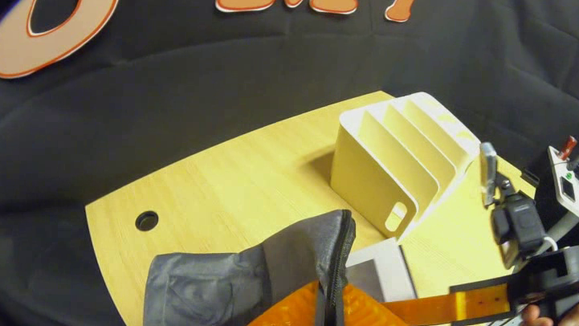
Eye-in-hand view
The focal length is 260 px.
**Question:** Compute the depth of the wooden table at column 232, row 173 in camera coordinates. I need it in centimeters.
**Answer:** 61.5cm.

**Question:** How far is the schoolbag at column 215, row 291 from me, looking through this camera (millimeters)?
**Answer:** 349mm.

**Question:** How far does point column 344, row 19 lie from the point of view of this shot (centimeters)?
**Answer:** 55.8cm.

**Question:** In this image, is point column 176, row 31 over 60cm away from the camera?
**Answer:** No.

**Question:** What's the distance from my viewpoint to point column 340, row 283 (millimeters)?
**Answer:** 121mm.

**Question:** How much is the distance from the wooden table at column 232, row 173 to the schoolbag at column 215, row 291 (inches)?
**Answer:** 13.1in.

